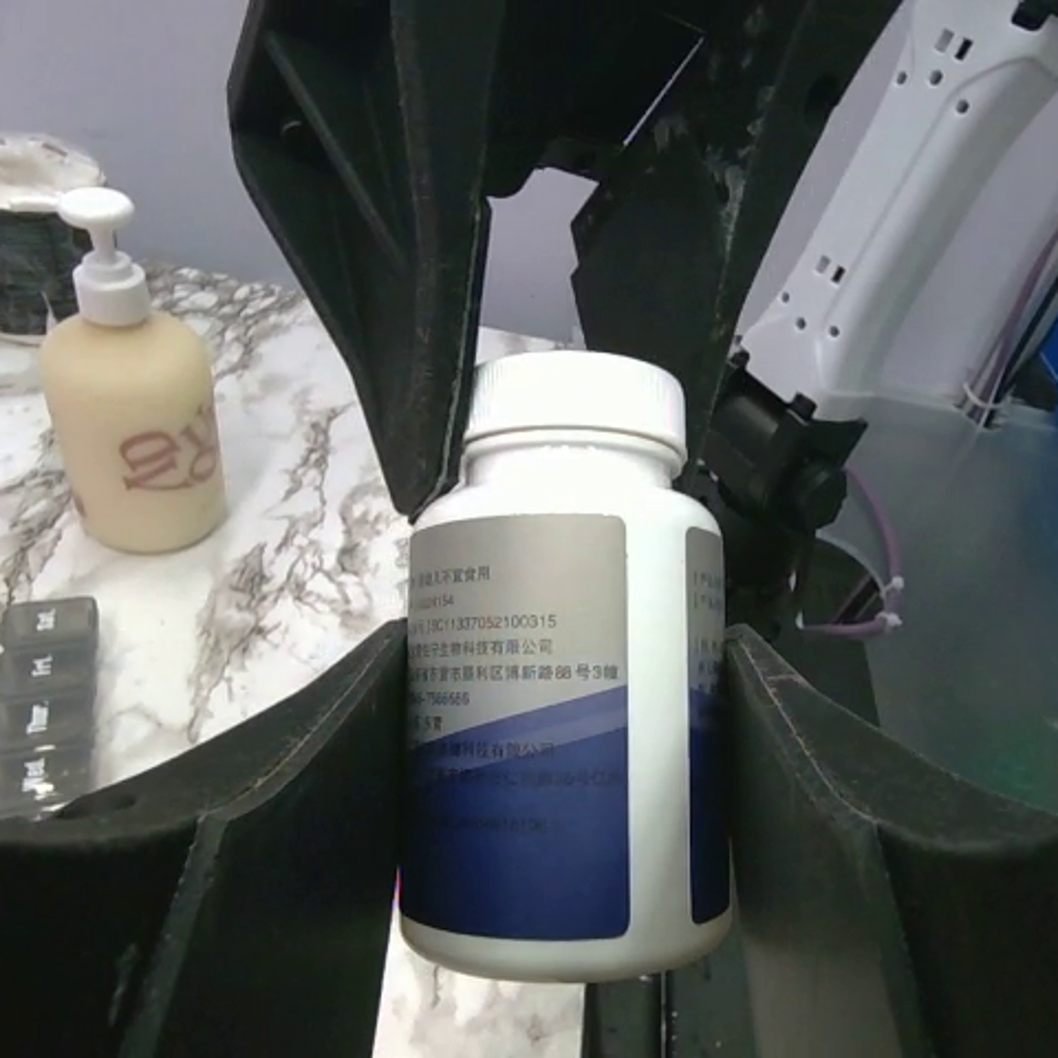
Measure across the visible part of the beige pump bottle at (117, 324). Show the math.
Real size ≈ 18.8 cm
Edges: (95, 189), (155, 552)
Size in the image = √((155 - 95)² + (552 - 189)²) = 368 px
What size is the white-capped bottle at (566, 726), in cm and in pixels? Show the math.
Real size ≈ 8.4 cm
Edges: (566, 353), (566, 979)
Size in the image = 979 - 353 = 626 px
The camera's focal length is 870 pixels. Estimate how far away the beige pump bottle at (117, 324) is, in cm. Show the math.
Depth = focal length × real size / size in the image = 870 × 18.8 / 368 = 44.4 cm
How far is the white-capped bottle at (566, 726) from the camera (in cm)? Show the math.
Depth = focal length × real size / size in the image = 870 × 8.4 / 626 = 11.7 cm
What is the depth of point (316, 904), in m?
0.096
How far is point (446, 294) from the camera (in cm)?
12.4
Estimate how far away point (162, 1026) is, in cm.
6.7
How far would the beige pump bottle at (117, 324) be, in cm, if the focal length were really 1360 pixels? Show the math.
Depth = focal length × real size / size in the image = 1360 × 18.8 / 368 = 69.5 cm
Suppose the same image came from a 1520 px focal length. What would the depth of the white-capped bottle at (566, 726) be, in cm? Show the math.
Depth = focal length × real size / size in the image = 1520 × 8.4 / 626 = 20.4 cm
